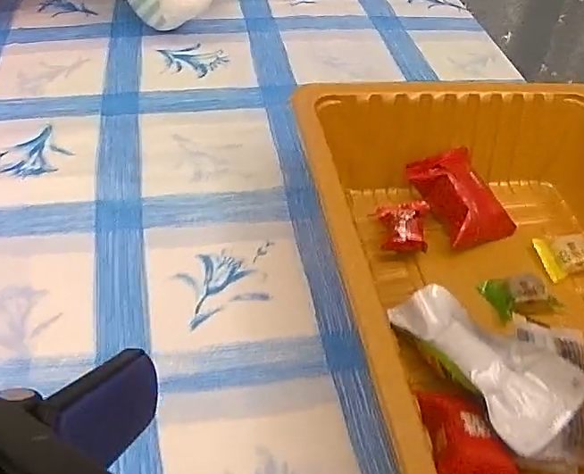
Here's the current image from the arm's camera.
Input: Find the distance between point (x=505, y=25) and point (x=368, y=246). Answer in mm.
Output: 646
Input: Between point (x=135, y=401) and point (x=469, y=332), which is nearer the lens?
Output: point (x=135, y=401)
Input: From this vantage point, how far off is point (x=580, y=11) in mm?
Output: 990
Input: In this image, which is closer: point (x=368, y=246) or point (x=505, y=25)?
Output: point (x=368, y=246)
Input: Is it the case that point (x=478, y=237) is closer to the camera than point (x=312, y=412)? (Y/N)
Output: N
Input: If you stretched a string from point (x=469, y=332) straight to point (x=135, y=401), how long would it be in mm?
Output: 219
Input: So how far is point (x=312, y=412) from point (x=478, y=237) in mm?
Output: 152
